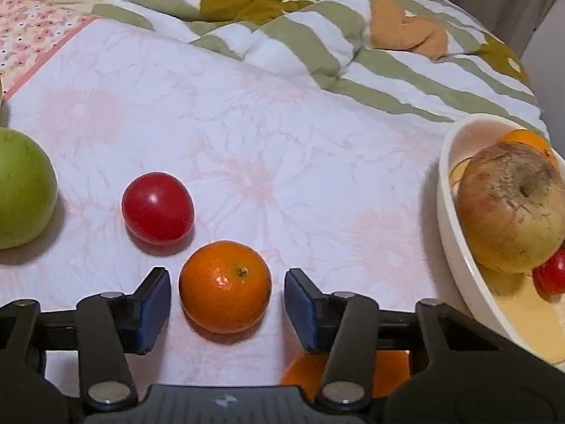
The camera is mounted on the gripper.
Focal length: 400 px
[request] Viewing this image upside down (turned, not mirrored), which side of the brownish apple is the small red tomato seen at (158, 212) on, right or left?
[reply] right
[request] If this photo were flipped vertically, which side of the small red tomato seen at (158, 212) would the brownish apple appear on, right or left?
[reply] right
